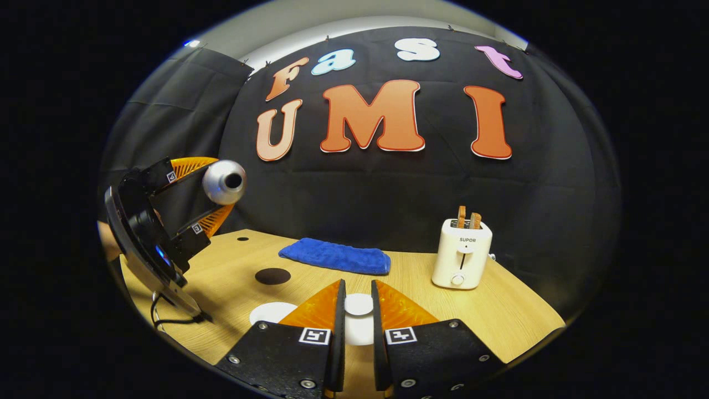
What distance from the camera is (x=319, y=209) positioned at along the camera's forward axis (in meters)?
0.62

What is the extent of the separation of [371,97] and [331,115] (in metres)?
0.16

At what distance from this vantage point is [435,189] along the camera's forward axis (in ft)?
1.58

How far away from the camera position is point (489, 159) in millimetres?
392

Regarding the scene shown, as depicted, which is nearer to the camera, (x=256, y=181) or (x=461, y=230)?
(x=461, y=230)

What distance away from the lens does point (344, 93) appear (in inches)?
20.10

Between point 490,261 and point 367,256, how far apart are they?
0.40 m

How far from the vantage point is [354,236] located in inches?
23.67

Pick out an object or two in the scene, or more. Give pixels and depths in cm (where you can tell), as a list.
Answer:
- lid (358,312): 9.7 cm
- blue cloth (335,255): 50.7 cm
- dark round coaster (272,275): 38.6 cm
- bottle (225,182)
- toaster (462,254): 29.8 cm

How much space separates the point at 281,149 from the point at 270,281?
53.8 cm

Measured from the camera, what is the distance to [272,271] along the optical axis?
0.40m

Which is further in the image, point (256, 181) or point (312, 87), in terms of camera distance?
point (256, 181)

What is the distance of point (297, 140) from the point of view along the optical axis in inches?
23.48

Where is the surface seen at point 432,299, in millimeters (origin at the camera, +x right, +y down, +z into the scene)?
(157, 224, 292)

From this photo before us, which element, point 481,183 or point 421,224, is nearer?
point 481,183

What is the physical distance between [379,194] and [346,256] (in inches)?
9.29

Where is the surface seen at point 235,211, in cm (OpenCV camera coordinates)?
(-62.5, 4.4, 76.2)

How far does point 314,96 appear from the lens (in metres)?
0.56
